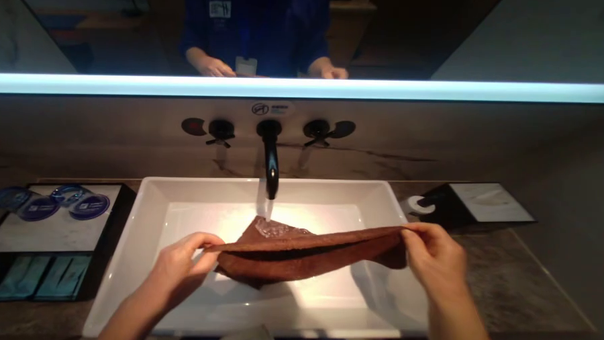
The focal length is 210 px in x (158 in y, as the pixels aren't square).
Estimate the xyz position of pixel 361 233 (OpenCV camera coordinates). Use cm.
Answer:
(8.2, 12.4, 32.8)

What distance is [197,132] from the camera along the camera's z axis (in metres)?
0.442

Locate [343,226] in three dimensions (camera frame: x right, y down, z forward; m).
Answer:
(0.114, 0.220, 0.642)

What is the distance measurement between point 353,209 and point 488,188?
337 mm

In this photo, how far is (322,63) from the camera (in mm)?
784

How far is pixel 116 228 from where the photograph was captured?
0.443 m

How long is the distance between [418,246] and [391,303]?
0.276m

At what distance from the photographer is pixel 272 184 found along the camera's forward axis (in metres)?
0.391

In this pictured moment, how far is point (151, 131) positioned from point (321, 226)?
25.80 inches

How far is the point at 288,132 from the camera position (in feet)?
1.663

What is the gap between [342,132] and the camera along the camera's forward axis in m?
0.522

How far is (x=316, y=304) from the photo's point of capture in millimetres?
460

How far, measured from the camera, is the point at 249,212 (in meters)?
0.585

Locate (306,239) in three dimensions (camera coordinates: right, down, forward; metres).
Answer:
(0.006, 0.129, 0.294)

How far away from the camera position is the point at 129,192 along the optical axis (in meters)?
0.501
